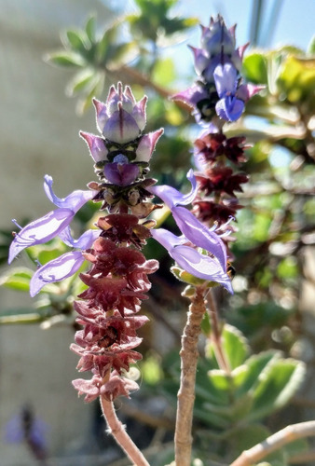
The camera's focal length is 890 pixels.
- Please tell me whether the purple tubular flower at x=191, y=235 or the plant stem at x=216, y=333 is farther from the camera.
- The plant stem
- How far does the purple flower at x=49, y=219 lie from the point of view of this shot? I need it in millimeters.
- Approx. 308 millimeters
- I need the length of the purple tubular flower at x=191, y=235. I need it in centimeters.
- Approx. 4 centimeters
